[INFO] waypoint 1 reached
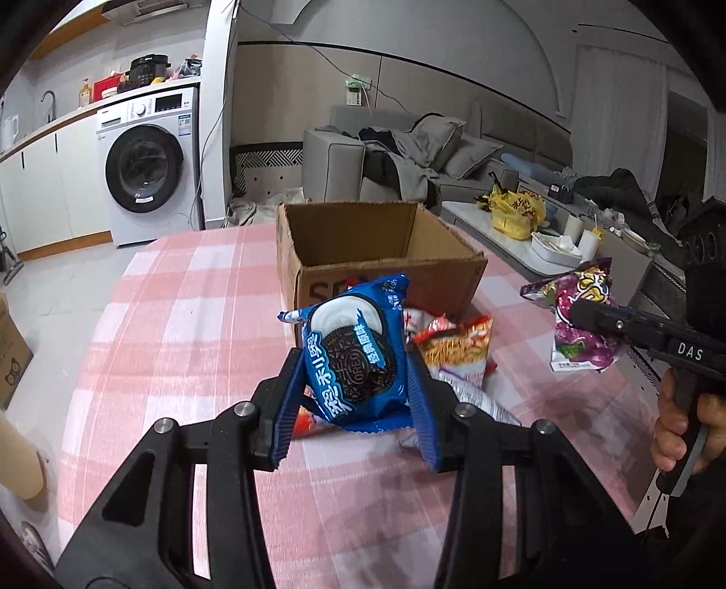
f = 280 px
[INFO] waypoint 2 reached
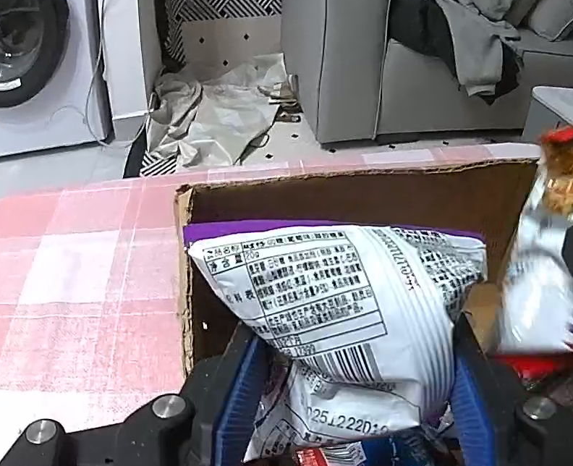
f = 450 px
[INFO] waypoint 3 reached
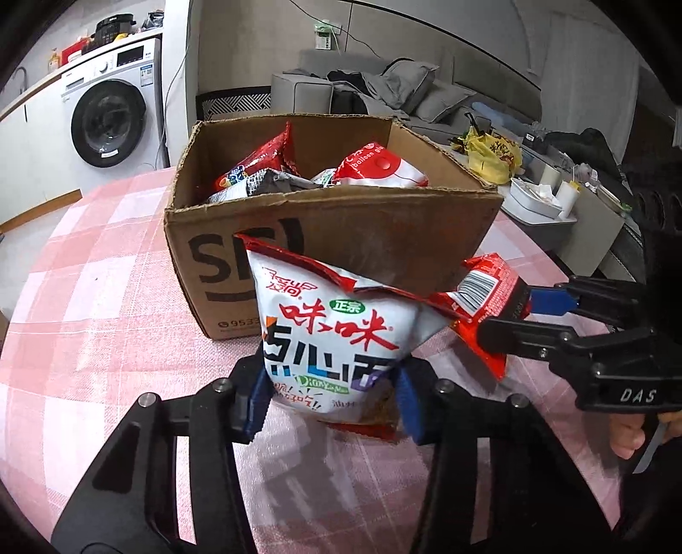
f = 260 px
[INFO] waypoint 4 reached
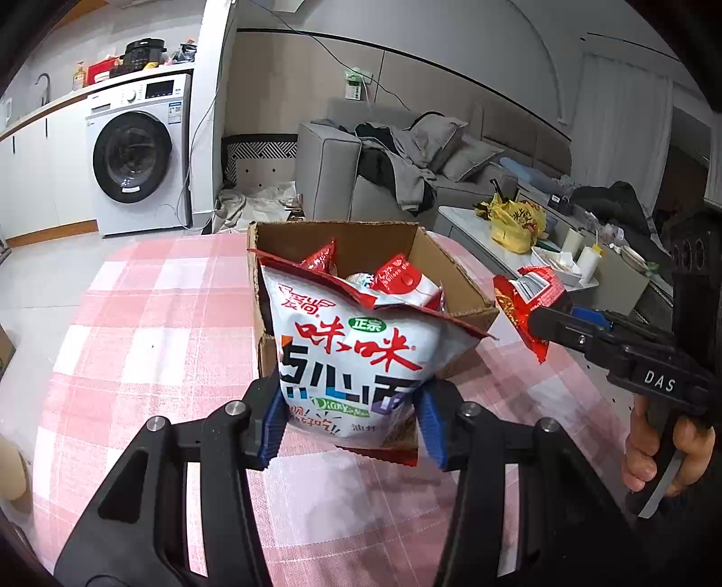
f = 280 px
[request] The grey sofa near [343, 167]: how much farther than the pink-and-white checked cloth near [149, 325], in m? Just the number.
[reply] 1.131
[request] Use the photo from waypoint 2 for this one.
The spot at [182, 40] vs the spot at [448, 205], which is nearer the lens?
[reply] spot at [448, 205]
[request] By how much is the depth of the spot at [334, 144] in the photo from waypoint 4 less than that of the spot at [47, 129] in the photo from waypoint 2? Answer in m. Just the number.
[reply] 0.208
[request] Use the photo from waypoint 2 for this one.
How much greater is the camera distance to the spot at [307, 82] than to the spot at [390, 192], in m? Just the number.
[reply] 1.363
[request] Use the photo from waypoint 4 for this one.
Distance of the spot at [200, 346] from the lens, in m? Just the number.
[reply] 0.307
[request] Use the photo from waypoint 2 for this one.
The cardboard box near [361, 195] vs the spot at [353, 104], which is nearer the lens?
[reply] cardboard box near [361, 195]
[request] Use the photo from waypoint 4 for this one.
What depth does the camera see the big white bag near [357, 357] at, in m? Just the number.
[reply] 0.100
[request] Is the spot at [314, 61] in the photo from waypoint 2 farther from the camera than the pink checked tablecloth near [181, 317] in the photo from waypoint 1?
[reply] Yep.
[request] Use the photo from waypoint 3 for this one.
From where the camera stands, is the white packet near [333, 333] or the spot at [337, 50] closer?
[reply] white packet near [333, 333]
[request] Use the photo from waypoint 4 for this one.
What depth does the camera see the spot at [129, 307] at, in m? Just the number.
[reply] 0.324
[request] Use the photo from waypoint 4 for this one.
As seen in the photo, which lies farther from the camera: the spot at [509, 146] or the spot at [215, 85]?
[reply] spot at [509, 146]
